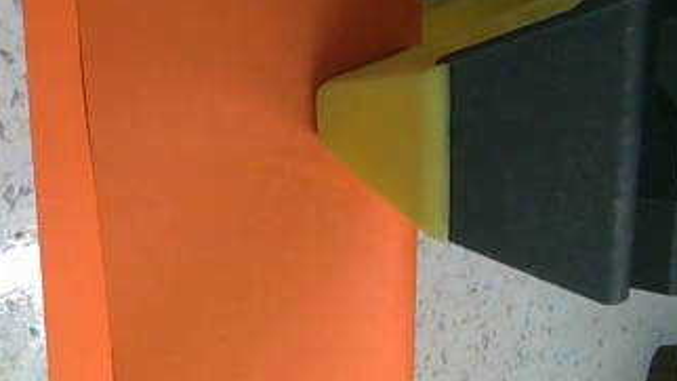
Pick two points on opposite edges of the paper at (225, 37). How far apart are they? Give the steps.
True size ≈ 8.4 cm
Edge pixels: (27, 46), (418, 30)
Apparent size = √((418 - 27)² + (46 - 30)²) = 391 px
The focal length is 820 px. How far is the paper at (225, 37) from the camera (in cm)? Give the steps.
Depth = focal length · true size / apparent size = 820 · 8.4 / 391 = 17.6 cm
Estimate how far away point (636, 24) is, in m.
0.141
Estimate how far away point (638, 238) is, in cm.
15.6
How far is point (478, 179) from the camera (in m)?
0.155
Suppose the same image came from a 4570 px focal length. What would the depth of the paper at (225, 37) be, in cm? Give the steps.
Depth = focal length · true size / apparent size = 4570 · 8.4 / 391 = 98.2 cm
